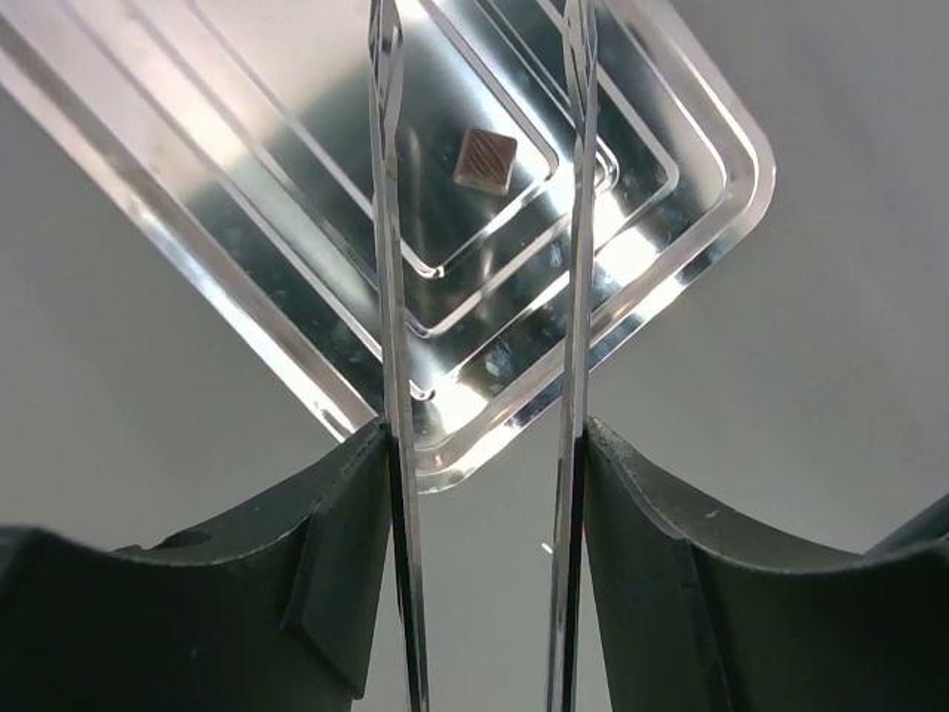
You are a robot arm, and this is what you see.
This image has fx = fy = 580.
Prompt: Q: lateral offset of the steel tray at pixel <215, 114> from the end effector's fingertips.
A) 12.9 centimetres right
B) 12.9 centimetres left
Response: B) 12.9 centimetres left

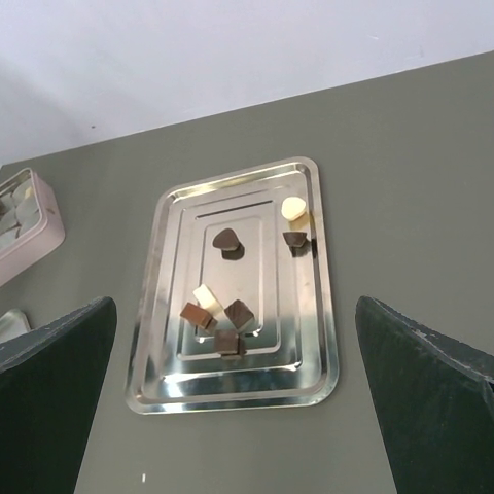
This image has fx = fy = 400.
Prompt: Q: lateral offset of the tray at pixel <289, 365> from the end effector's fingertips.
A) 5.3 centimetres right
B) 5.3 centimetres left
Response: A) 5.3 centimetres right

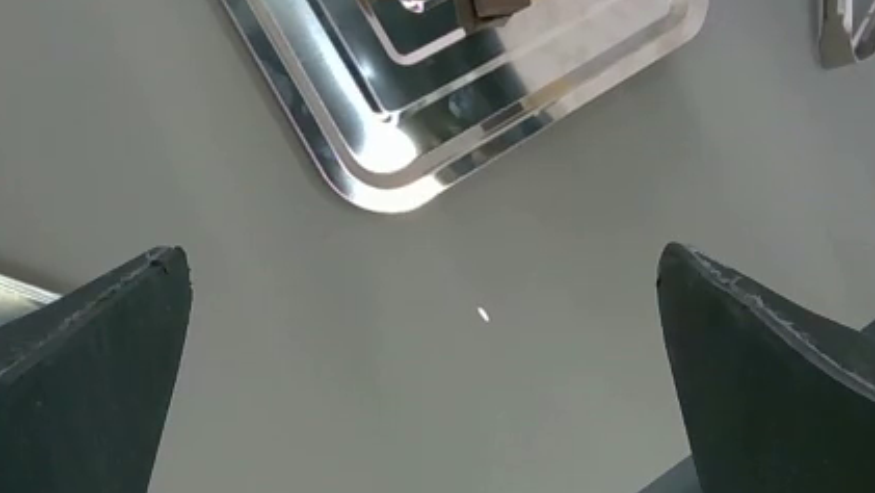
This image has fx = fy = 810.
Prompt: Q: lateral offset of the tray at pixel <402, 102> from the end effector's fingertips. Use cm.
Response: 1.0 centimetres left

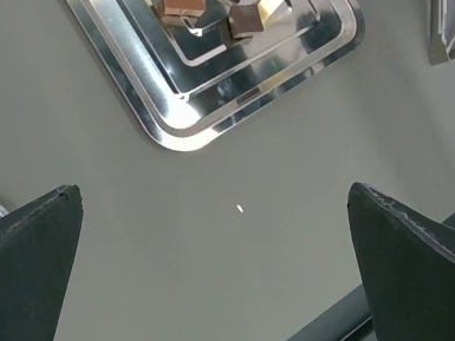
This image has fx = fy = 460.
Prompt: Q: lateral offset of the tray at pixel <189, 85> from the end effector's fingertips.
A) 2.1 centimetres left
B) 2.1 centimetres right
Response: A) 2.1 centimetres left

